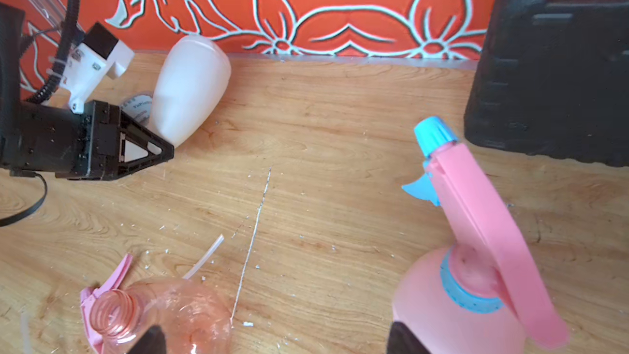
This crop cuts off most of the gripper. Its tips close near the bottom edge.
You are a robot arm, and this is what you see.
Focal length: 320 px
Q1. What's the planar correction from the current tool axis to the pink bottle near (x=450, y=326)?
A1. 9.5 centimetres right, 7.1 centimetres down

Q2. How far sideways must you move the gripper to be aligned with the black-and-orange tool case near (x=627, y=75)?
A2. 23.0 centimetres right

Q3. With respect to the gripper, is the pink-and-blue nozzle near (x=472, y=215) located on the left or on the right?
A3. Right

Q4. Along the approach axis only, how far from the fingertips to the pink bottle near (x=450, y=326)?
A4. 6.0 centimetres

